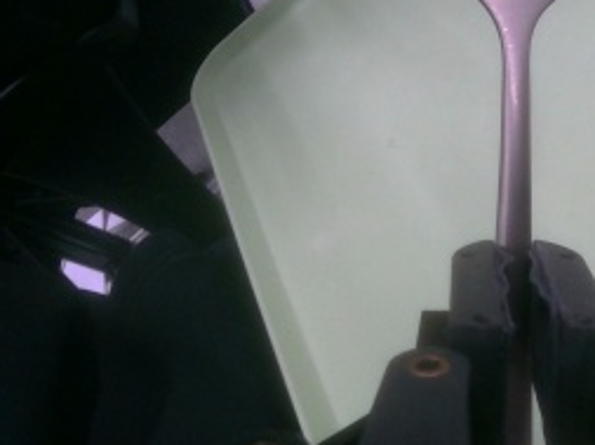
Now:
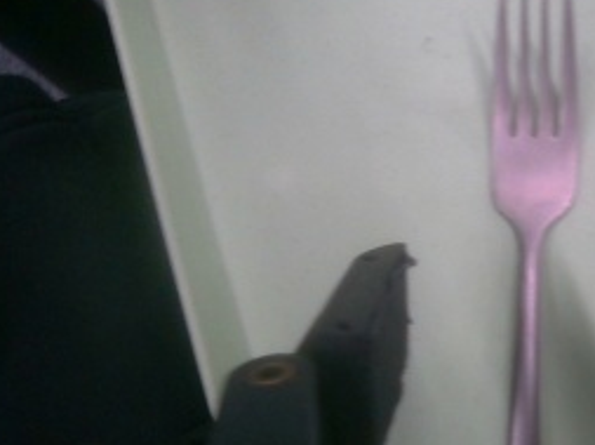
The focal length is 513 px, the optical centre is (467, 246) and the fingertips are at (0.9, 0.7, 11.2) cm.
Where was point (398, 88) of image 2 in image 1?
[377, 171]
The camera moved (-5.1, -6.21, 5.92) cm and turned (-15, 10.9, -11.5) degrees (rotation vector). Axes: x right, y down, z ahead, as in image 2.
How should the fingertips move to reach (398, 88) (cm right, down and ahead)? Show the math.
In image 1: (377, 171)
Lens distortion: small
With the camera's turn undone = (377, 171) rotated by (15, -10.9, 11.5) degrees = (294, -13)
Disparity in x = 294 - 398 = -104 px
Pixels from centre = 294 - 467 = -173 px
Depth = (focal length * move right - pixels from centre * move ahead) / disparity = (513 * (-5.1) - (-173) * 5.92) / (-104) = (-2616.3 - (-1024.16)) / (-104) = -1592.14 / (-104) = 15.3 cm
Right of the camera = (x - centre x) * depth / focal length = (398 - 467) * 15.3 / 513 = -2.1 cm
Down from the camera = (y - centre y) * depth / focal length = (88 - 246) * 15.3 / 513 = -4.7 cm
From the fingertips = (right, down, depth) - fingertips = (-2.1, -4.7, 15.3) - (0.9, 0.7, 11.2) = (-3.0, -5.4, 4.1) cm
Would closing now pinch that exact spot? no
